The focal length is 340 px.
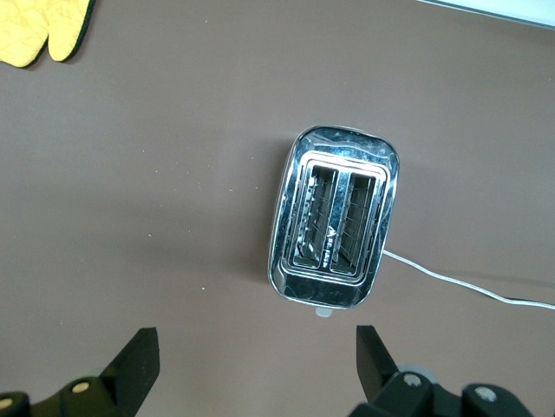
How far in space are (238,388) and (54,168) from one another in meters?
0.547

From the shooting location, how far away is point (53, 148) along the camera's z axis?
611mm

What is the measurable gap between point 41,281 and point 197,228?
1.035ft

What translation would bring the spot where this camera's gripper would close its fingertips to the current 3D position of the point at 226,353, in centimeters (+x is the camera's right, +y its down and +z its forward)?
(-9.2, 22.0, 49.0)

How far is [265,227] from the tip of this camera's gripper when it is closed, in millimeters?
473

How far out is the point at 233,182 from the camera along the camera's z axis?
627mm

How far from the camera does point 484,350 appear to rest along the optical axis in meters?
0.668

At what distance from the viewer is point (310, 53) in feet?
2.004

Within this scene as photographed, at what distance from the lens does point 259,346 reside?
25.77 inches

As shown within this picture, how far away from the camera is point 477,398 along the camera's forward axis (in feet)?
0.307

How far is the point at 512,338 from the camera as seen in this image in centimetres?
66.8

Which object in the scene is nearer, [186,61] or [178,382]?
[186,61]

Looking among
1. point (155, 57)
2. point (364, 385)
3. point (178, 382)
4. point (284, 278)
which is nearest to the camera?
point (364, 385)

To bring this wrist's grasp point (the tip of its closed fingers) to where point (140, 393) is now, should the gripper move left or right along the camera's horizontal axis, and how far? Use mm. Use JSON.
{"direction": "left", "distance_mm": 43}

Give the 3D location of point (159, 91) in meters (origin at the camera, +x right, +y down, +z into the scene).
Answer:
(-0.219, -0.215, 0.608)

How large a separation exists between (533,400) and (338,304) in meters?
0.552

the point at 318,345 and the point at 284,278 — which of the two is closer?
the point at 284,278

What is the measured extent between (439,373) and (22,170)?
89.3 cm

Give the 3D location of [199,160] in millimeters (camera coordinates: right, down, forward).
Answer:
(-147, -92, 621)

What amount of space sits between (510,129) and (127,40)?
72.9cm

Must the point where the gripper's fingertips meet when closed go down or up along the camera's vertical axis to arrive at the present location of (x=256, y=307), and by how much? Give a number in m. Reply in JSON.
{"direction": "down", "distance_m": 0.128}

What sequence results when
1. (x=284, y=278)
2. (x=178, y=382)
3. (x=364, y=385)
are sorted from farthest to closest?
1. (x=178, y=382)
2. (x=284, y=278)
3. (x=364, y=385)

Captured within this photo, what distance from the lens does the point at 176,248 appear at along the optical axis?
0.634 metres

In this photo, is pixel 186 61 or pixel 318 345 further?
pixel 318 345

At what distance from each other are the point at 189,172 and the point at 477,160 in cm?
54.5

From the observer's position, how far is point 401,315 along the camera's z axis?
0.657 m

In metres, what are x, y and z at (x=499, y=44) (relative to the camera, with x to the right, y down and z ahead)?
(0.408, -0.306, 0.618)
